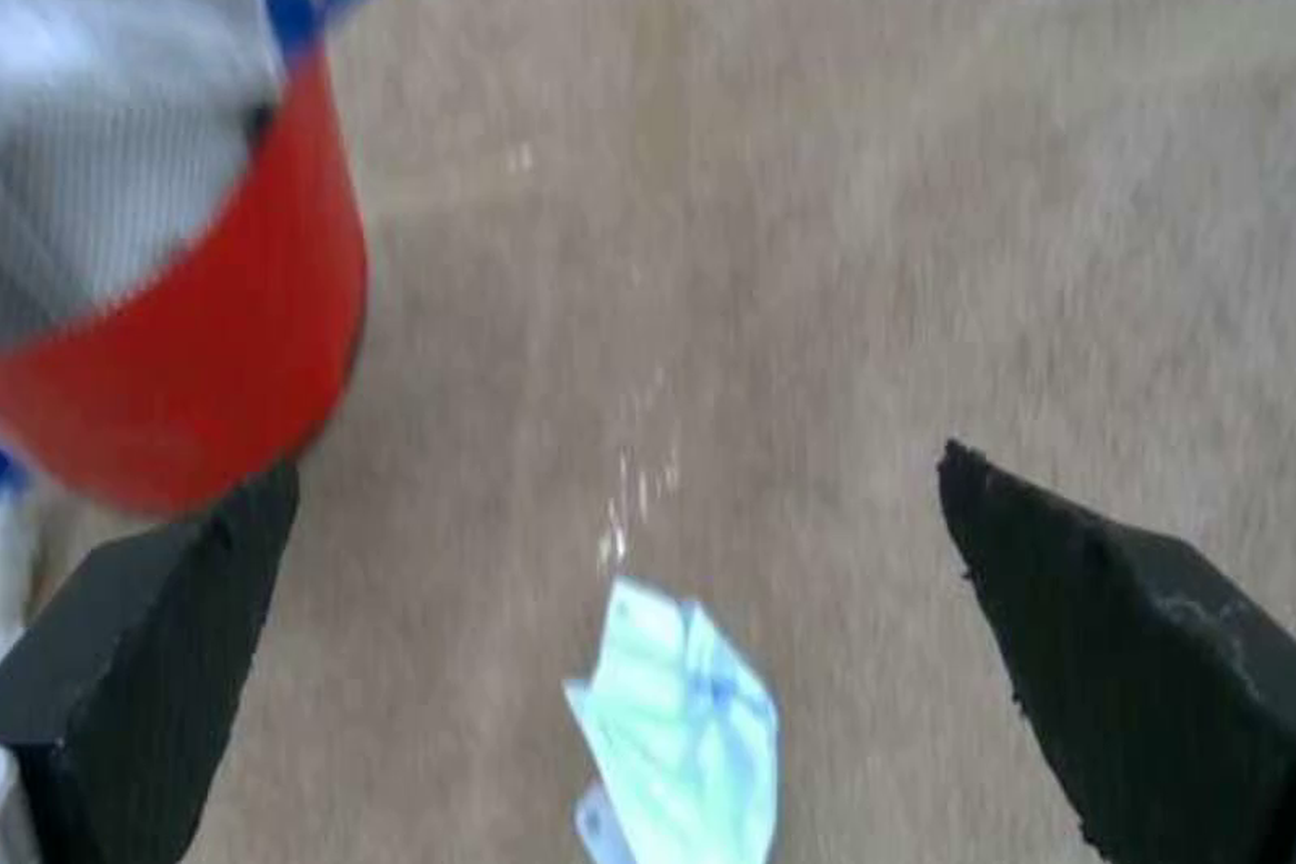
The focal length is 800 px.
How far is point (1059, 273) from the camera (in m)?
0.394
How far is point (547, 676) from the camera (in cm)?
38.7
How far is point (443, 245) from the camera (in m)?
0.530
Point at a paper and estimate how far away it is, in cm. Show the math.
Pixel: (678, 777)
Edge pixels: (601, 788), (778, 733)
Span in pixels = √((778 - 601)² + (788 - 733)²) = 185 px
True span ≈ 7.5 cm
Distance = focal length × true span / span in pixels = 800 × 7.5 / 185 = 32.4 cm
